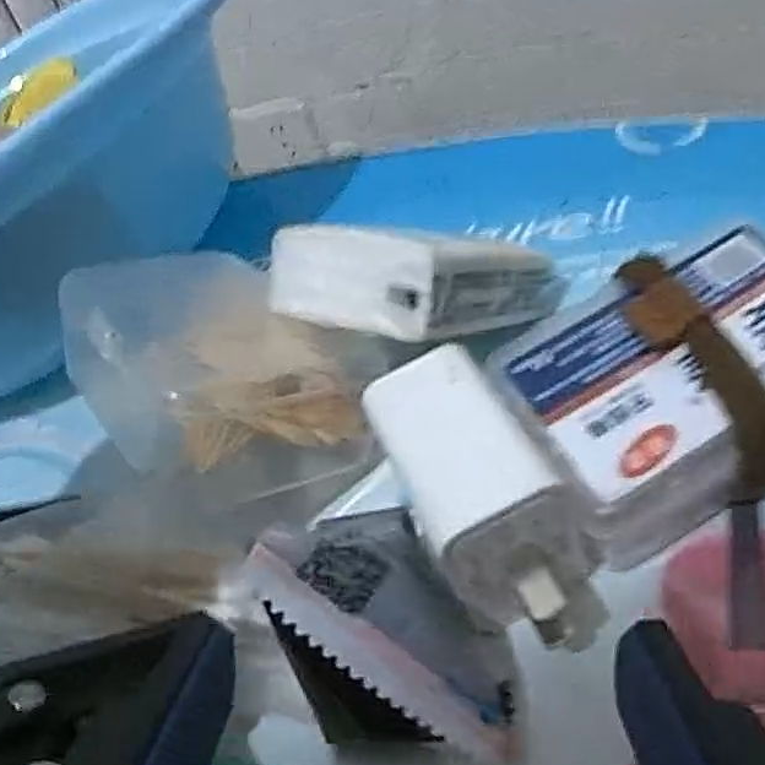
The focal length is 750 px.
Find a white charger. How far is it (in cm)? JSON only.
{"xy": [498, 516], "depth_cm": 12.4}
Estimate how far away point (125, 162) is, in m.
0.214
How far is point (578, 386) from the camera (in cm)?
15.0
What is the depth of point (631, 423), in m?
0.140
